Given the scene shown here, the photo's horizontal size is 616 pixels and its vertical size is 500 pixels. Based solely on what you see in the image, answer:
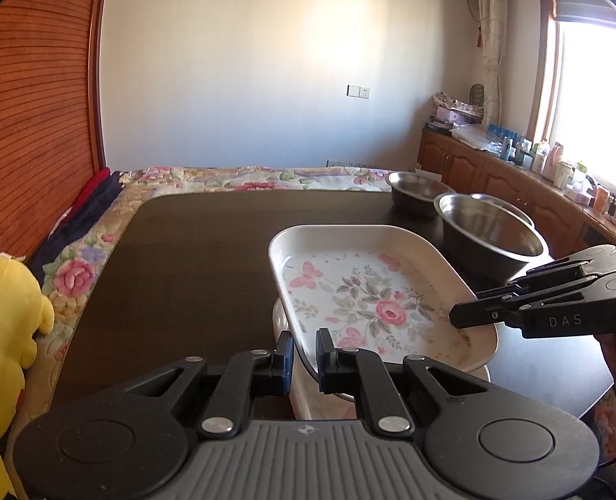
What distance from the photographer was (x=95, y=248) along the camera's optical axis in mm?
663

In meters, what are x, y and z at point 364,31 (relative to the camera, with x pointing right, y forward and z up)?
(0.404, 1.709, 1.592)

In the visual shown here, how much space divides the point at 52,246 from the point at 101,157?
0.58 m

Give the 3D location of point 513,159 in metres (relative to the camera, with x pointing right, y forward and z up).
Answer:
(1.267, 1.467, 0.579)

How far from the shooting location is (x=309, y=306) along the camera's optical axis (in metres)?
0.19

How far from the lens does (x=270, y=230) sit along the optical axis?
14.98 inches

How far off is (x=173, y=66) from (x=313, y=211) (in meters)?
1.93

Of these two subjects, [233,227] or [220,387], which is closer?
[220,387]

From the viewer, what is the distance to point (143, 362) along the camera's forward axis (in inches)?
7.65

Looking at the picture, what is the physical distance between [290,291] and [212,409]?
13.8cm

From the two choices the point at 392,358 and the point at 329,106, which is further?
the point at 329,106

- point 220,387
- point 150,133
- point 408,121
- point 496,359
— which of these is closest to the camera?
point 220,387

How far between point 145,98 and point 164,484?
2.28 meters

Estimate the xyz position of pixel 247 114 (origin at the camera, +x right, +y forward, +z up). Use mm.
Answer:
(-422, 1925, 962)

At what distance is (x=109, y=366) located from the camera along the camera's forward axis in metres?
0.18

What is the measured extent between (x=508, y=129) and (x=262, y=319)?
225.6cm

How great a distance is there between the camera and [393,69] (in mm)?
1892

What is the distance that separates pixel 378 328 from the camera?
185 millimetres

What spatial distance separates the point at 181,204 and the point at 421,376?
434 mm

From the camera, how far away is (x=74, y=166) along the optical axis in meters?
0.82

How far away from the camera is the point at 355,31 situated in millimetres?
1702

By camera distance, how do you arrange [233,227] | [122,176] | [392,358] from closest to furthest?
[392,358]
[233,227]
[122,176]
